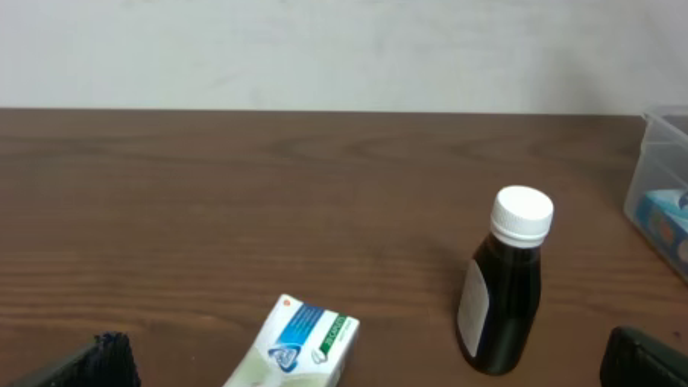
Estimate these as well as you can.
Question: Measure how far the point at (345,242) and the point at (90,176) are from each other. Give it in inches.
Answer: approx 10.3 in

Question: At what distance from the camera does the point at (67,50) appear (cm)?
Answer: Roughly 57.3 cm from the viewpoint.

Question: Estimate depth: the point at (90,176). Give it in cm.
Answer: It's 47.8 cm away.

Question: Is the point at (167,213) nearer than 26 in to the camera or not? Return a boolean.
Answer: true

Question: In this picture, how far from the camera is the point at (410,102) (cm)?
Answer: That's 61.7 cm.

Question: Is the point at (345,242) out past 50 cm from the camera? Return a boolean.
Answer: false

